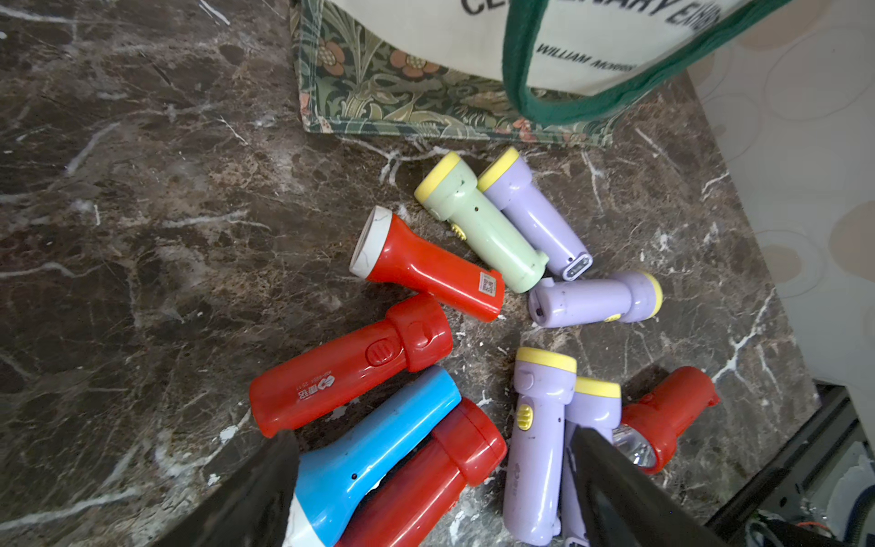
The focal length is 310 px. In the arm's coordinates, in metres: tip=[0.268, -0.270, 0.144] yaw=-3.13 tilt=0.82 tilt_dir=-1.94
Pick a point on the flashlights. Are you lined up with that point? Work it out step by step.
Flashlights: at (350, 374)
Spot straight below the gripper: (363, 403)
Offset right in the image ≈ -0.015 m
Offset up in the image ≈ 0.019 m
Image right, in the arm's axes = (cos(yaw), sin(yaw)) = (cos(-3.13), sin(-3.13)) = (-1.000, -0.012)
Image up, in the arm's axes = (-sin(yaw), cos(yaw)) = (0.012, -1.000)
Move = offset right · image right + offset up · image up = -0.015 · (-1.000, -0.012) + 0.019 · (0.012, -1.000) = (0.015, -0.019) m
New position = tip + move = (0.268, -0.270) + (0.015, -0.019) = (0.283, -0.289) m
Distance to move = √(0.015² + (-0.019)²) = 0.024 m
Lined up (within 0.02 m)? 0.024 ≥ 0.02, so no
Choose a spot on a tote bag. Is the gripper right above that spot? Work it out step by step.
Tote bag: at (426, 38)
Spot straight below the gripper: (363, 403)
Offset right in the image ≈ 0.006 m
Offset up in the image ≈ 0.186 m
Image right, in the arm's axes = (cos(yaw), sin(yaw)) = (cos(-3.13), sin(-3.13)) = (-1.000, -0.012)
Image up, in the arm's axes = (-sin(yaw), cos(yaw)) = (0.012, -1.000)
Move = offset right · image right + offset up · image up = 0.006 · (-1.000, -0.012) + 0.186 · (0.012, -1.000) = (-0.004, -0.186) m
New position = tip + move = (0.268, -0.270) + (-0.004, -0.186) = (0.264, -0.456) m
Distance to move = √((-0.004)² + (-0.186)²) = 0.186 m
Lined up (within 0.02 m)? 0.186 ≥ 0.02, so no
